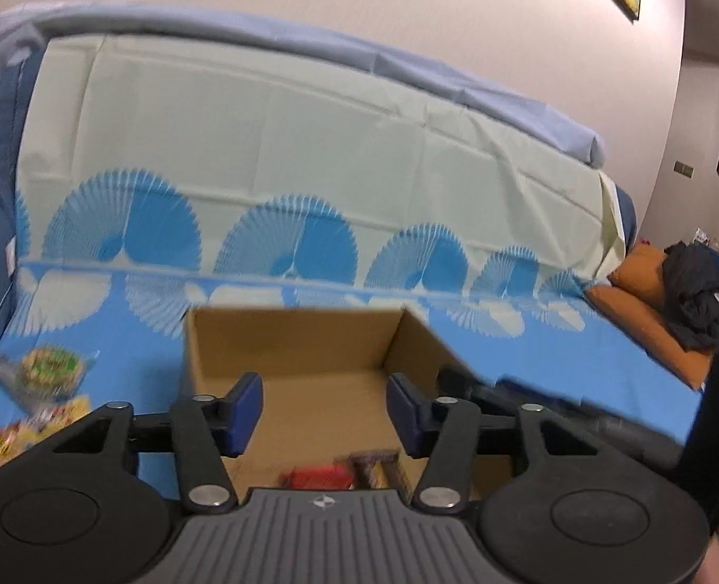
Check whether the distance from the camera to the cardboard box at (296, 342) exceeds 29 inches. Return JSON.
=> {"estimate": false}
How far is the blue sofa cover at (575, 356) from me, looking through this camera? In inches, please. No need to be exact. Return JSON.
=> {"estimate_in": 32}
Pixel (222, 22) vs pixel (168, 473), which is nearer the lens? Return JSON.
=> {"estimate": "pixel (168, 473)"}
Compute the depth of pixel (128, 361) in camera coordinates. In inches, please. No need to be exact. Return JSON.
=> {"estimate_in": 17}
Is the red snack at (319, 476) at less than 23 inches from the camera? Return JSON.
=> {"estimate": true}
Check the photo: how much farther is pixel (603, 9) than pixel (83, 284)? In inches, please. No need to be exact. Return JSON.
=> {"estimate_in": 18}
Please tell me the depth of pixel (300, 327) as seen from the camera. In inches, please. No need to be exact. Return JSON.
=> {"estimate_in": 18}
Using depth, how far is the blue sofa cover at (575, 356) from the cardboard box at (296, 342)? In inches, please. No need to be exact. Return JSON.
=> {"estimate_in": 27}
